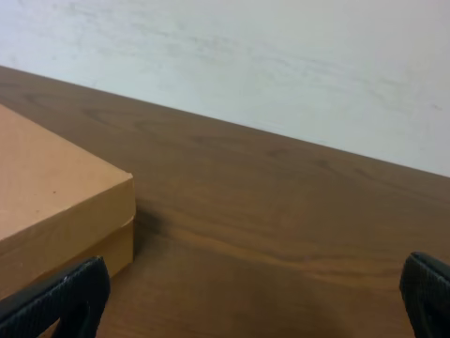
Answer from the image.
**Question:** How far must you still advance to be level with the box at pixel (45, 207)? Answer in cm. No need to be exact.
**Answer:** 9 centimeters from the fingertips.

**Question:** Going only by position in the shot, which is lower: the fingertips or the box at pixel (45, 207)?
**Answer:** The fingertips are lower in the shot.

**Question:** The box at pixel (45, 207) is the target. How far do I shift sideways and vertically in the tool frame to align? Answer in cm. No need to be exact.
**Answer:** Move 13 centimeters to the left and 3 centimeters down.

